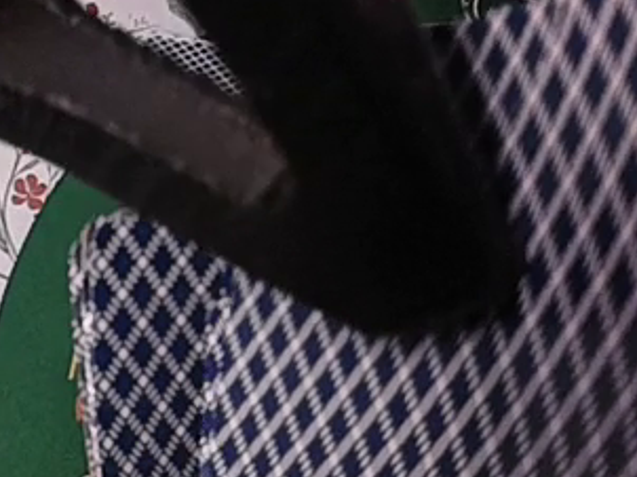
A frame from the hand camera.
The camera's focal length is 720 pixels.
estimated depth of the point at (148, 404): 7 cm
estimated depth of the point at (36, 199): 28 cm
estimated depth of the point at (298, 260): 5 cm
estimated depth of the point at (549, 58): 4 cm
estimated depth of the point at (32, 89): 5 cm
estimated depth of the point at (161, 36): 32 cm
